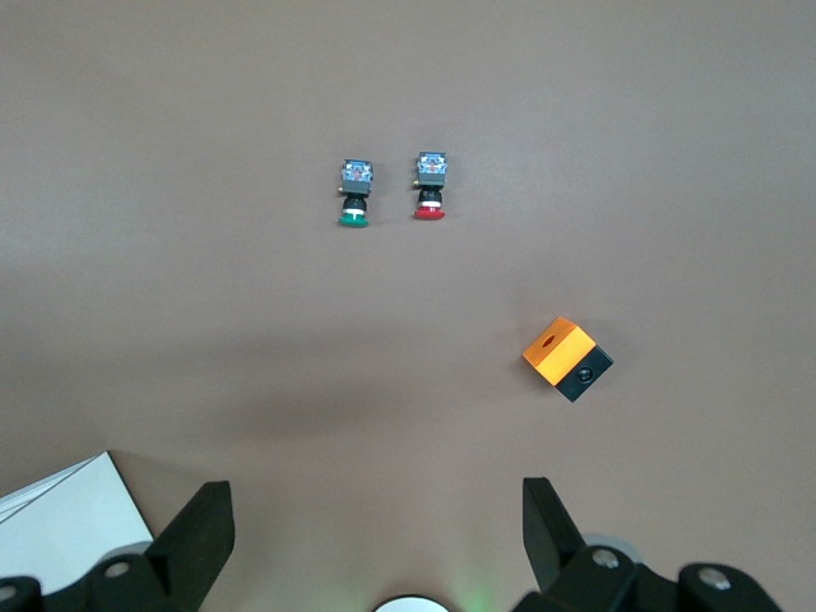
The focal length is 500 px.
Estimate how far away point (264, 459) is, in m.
0.68
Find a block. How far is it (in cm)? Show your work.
Position in the image: (565, 356)
Edges: (542, 333), (593, 383)
Size in pixels = √((593 - 542)² + (383 - 333)²) = 71 px
Physical size ≈ 9.0 cm
Distance from the camera = focal length · physical size / size in pixels = 500 · 9.0 / 71 = 63.4 cm
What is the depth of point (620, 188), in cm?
63.4
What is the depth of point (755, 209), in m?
0.64
